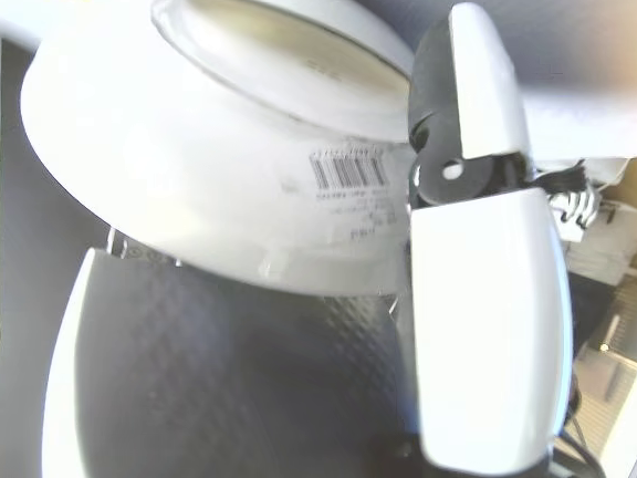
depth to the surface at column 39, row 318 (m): 0.629
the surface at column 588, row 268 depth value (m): 1.050
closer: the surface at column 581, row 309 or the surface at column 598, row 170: surface at column 598, row 170
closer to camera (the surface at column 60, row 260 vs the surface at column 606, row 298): surface at column 60, row 260
